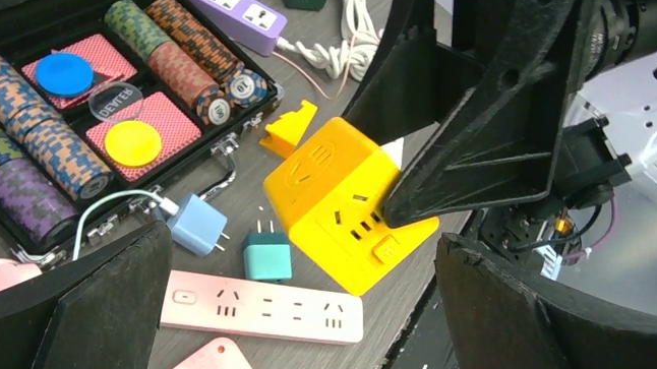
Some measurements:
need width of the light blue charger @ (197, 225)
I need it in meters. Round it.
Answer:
Just about 0.04 m.
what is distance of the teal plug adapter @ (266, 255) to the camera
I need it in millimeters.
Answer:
410 mm, roughly.
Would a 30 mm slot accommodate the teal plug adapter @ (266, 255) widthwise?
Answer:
no
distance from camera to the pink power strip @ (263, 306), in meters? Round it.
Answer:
The pink power strip @ (263, 306) sits about 0.39 m away.
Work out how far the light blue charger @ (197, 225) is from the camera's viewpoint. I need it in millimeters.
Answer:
392 mm.
